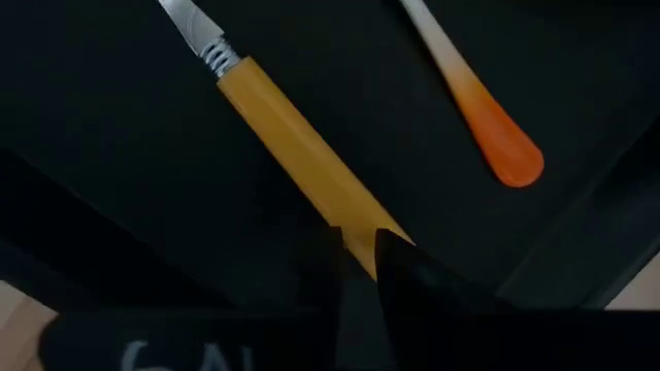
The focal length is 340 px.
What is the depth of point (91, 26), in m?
0.095
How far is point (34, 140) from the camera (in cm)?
9.8
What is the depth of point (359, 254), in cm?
10.6
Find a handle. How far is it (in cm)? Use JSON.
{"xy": [344, 202], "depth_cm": 10.2}
